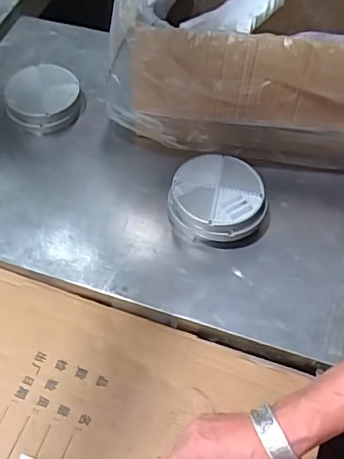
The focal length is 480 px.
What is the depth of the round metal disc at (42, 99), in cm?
88.2
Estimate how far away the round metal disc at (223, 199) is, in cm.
76.9
